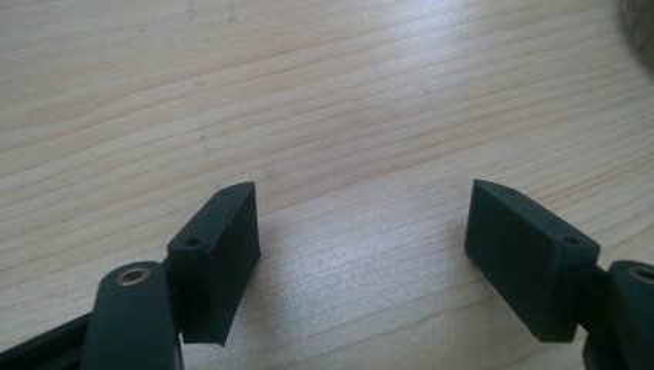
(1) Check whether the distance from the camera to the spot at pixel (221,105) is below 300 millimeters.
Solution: yes
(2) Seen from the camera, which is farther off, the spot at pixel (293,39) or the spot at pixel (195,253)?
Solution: the spot at pixel (293,39)
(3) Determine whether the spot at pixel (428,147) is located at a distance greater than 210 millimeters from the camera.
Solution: no
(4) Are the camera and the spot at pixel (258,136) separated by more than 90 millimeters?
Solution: yes
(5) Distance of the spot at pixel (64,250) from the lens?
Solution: approx. 111 millimeters
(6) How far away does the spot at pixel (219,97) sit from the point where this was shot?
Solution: approx. 141 millimeters
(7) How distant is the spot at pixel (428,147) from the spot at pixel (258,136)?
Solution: approx. 66 millimeters
